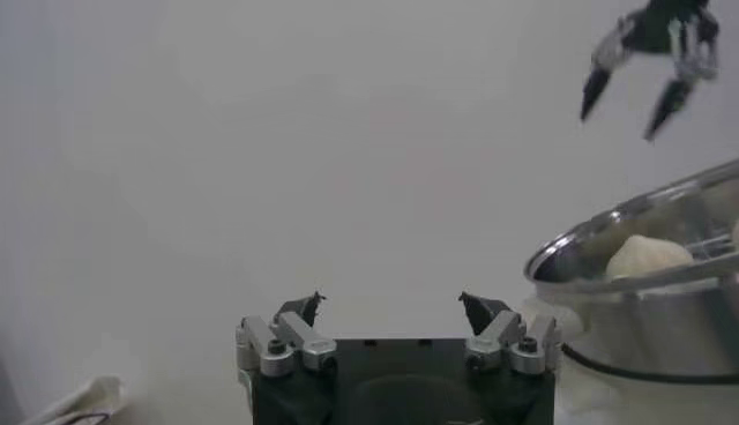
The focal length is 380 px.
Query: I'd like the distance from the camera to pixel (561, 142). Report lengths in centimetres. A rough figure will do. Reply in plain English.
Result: From where the picture was taken, pixel (561, 142) is about 62 cm away.
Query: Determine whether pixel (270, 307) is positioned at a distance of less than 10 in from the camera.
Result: nope
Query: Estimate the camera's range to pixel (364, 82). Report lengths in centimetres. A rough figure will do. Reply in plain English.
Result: Pixel (364, 82) lies at roughly 62 cm from the camera.
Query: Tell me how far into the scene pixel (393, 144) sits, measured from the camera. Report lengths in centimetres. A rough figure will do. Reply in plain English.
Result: Measured from the camera, pixel (393, 144) is 63 cm away.
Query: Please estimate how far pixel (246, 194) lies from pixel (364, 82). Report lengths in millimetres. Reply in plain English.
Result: Pixel (246, 194) and pixel (364, 82) are 267 mm apart.
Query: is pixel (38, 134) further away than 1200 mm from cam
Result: nope
